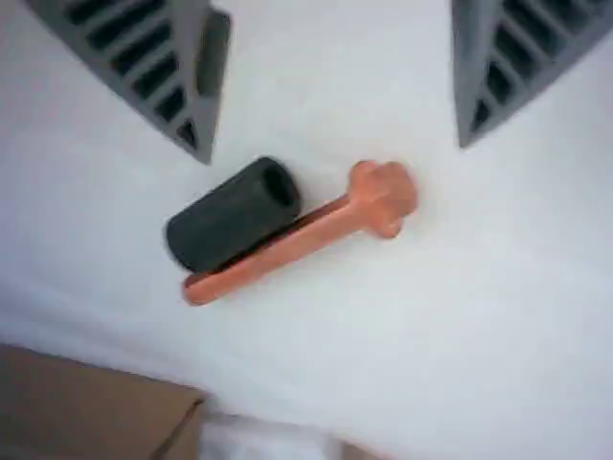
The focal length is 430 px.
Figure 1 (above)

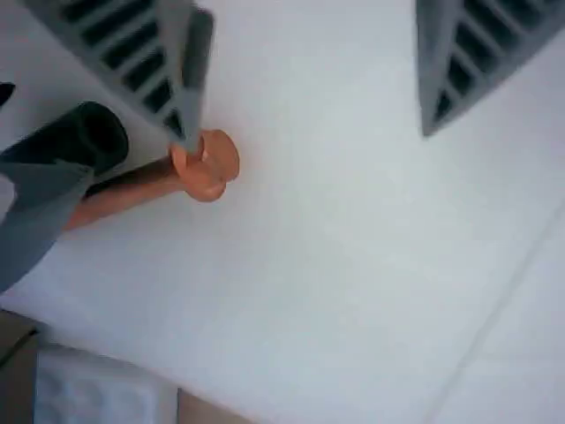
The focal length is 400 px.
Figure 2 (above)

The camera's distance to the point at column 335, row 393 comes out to nineteen centimetres.
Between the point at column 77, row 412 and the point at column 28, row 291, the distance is six centimetres.
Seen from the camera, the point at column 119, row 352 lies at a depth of eighteen centimetres.
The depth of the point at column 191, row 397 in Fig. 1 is nineteen centimetres.
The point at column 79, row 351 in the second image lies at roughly seventeen centimetres from the camera.
